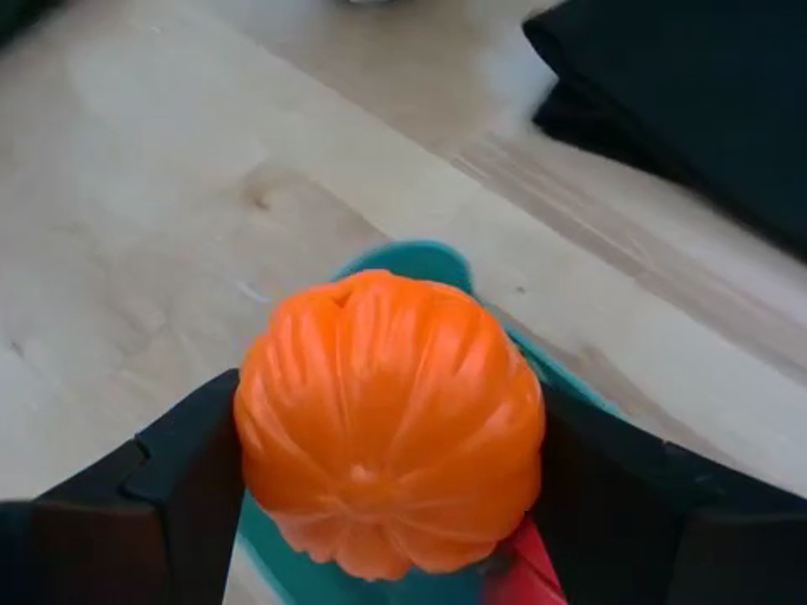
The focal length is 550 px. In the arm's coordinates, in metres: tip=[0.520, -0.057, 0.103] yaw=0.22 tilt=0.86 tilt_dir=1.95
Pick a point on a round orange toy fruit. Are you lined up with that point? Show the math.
Round orange toy fruit: pixel (390, 414)
Spot straight below the gripper: (390, 402)
Gap right in the picture ≈ 0.004 m
Gap up in the picture ≈ -0.013 m
Picture right, in the arm's axes = (cos(yaw), sin(yaw)) = (cos(0.22), sin(0.22)) = (0.976, 0.218)
Picture up, in the arm's axes = (-sin(yaw), cos(yaw)) = (-0.218, 0.976)
Move = gap right × picture right + gap up × picture up = 0.004 × (0.976, 0.218) + (-0.013) × (-0.218, 0.976) = (0.007, -0.012) m
Goal = tip + move = (0.520, -0.057) + (0.007, -0.012) = (0.527, -0.069) m
Distance to move = √(0.007² + (-0.012)²) = 0.014 m
Lined up (within 0.02 m)? 0.014 < 0.02, so yes
